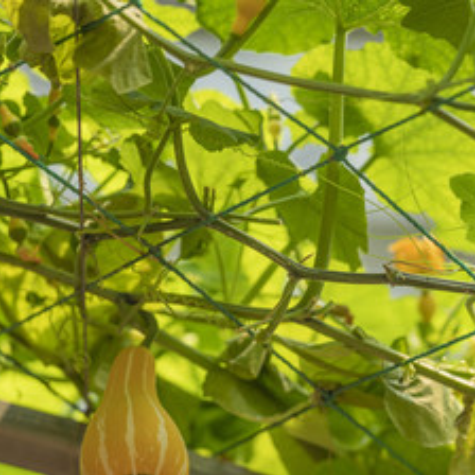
> Where along the depth axis is the gourd stem at (329,174), counting from the camera?
A. 4.4 ft
B. 2.3 ft
A
> real length of the gourd stem at (329,174)?
A. 1.4 ft
B. 3.0 ft
C. 0.7 ft
C
